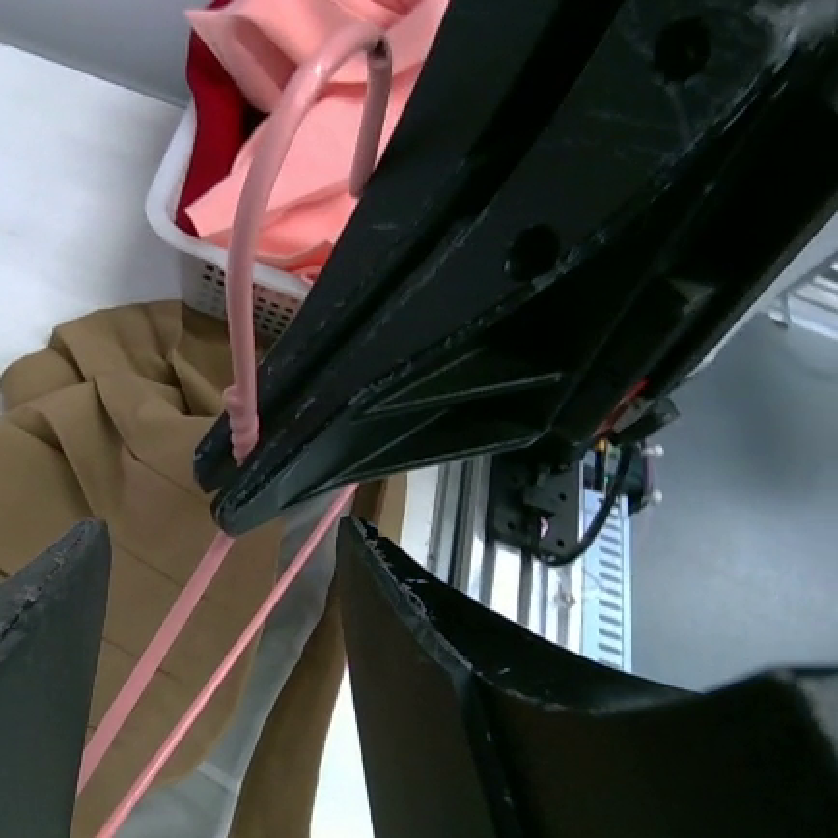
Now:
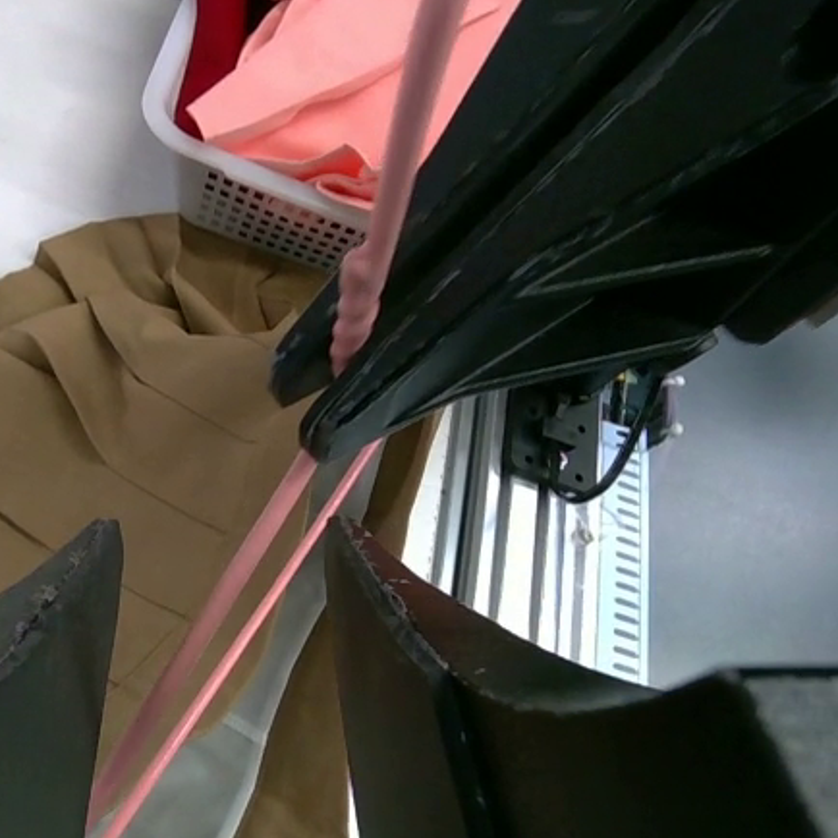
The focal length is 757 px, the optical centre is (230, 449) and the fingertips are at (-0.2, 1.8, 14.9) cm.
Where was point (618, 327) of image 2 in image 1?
[470, 429]
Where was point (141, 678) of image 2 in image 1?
[121, 722]
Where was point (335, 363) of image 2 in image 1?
[237, 462]
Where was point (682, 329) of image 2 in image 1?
[522, 430]
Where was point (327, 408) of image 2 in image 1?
[228, 495]
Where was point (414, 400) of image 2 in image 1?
[301, 488]
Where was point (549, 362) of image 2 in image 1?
[419, 456]
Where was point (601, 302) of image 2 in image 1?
[456, 411]
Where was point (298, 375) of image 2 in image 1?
[213, 470]
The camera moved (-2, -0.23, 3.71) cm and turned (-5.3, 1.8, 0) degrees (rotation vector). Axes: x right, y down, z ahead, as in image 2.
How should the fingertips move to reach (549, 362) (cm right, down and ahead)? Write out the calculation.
Match in image 1: (419, 456)
Lens distortion: small
Corrected for the turn = (419, 456) rotated by (5.3, -1.8, 0) degrees = (395, 386)
Parallax in x = 395 − 549 = -154 px
Pixels from centre = 395 − 230 = 165 px
Depth = (focal length × move right − pixels from centre × move ahead) ÷ parallax = (757 × (-2) − 165 × 3.71) ÷ (-154) = (-1514 − 612.15) ÷ (-154) = -2126.15 ÷ (-154) = 13.8 cm
Right of the camera = (x − centre x) × depth ÷ focal length = (549 − 230) × 13.8 ÷ 757 = 5.8 cm
Down from the camera = (y − centre y) × depth ÷ focal length = (362 − 449) × 13.8 ÷ 757 = -1.6 cm
Offset = (right, down, depth) − fingertips = (5.8, -1.6, 13.8) − (-0.2, 1.8, 14.9) = (6.0, -3.4, -1.1) cm
Between the fingers? no
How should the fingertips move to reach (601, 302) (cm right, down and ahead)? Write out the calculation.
Match in image 1: (456, 411)
Lens distortion: small
Corrected for the turn = (456, 411) rotated by (5.3, -1.8, 0) degrees = (432, 341)
Parallax in x = 432 − 601 = -169 px
Pixels from centre = 432 − 230 = 202 px
Depth = (focal length × move right − pixels from centre × move ahead) ÷ parallax = (757 × (-2) − 202 × 3.71) ÷ (-169) = (-1514 − 749.42) ÷ (-169) = -2263.42 ÷ (-169) = 13.4 cm
Right of the camera = (x − centre x) × depth ÷ focal length = (601 − 230) × 13.4 ÷ 757 = 6.6 cm
Down from the camera = (y − centre y) × depth ÷ focal length = (302 − 449) × 13.4 ÷ 757 = -2.6 cm
Offset = (right, down, depth) − fingertips = (6.6, -2.6, 13.4) − (-0.2, 1.8, 14.9) = (6.8, -4.4, -1.5) cm
Between the fingers? no
